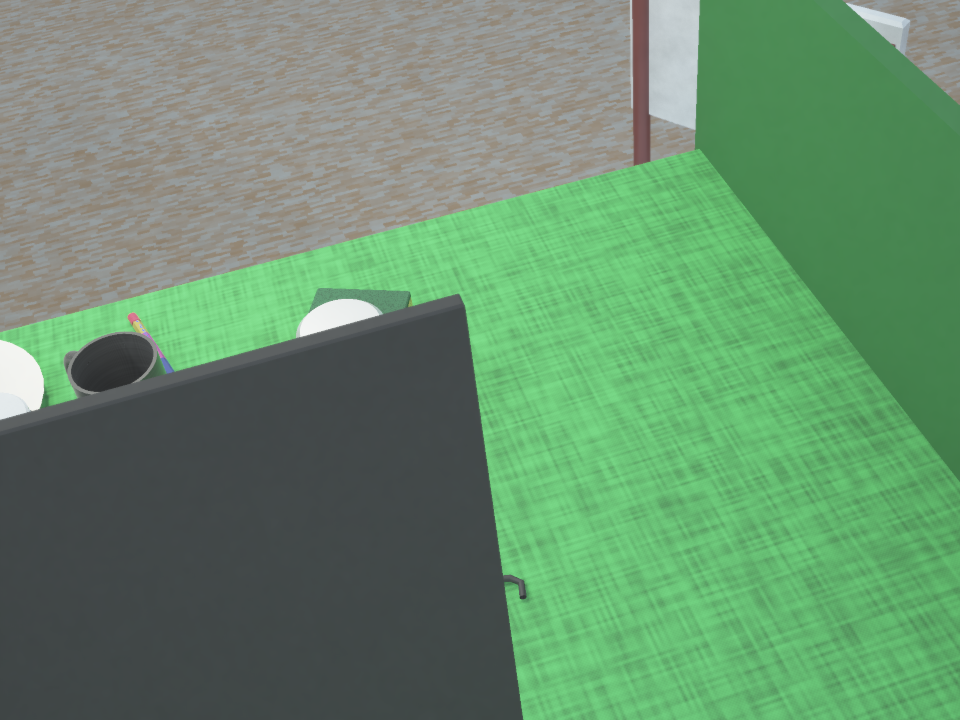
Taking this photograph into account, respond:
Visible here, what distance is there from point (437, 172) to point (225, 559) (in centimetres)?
243.6

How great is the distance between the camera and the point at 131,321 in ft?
3.845

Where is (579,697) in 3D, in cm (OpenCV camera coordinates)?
(7.0, 23.6, 85.1)

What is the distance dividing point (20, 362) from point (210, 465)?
742 mm

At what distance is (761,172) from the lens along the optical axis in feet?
3.797

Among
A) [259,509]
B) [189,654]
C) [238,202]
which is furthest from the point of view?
[238,202]

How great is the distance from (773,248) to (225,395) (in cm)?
82.6

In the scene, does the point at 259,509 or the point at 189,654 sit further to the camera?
the point at 189,654

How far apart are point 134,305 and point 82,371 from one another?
193 millimetres

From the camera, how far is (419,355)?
460 mm

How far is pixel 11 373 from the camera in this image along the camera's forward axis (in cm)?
112.9

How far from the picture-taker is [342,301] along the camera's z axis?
3.304 feet

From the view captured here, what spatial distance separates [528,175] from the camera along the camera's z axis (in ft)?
9.315

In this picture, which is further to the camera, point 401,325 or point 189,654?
point 189,654

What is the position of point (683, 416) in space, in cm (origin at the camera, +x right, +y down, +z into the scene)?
(17.2, 4.8, 102.8)

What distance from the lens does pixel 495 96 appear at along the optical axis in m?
3.092

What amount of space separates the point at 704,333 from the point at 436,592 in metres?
0.593

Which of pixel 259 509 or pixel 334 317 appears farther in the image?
pixel 334 317

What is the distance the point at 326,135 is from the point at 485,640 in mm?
2566

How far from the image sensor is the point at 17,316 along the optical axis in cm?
265.1

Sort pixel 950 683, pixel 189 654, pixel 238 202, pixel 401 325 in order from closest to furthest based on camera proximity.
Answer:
pixel 401 325, pixel 189 654, pixel 950 683, pixel 238 202

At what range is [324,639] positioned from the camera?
0.561m

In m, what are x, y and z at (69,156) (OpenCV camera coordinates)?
(-1.042, -0.516, 3.083)
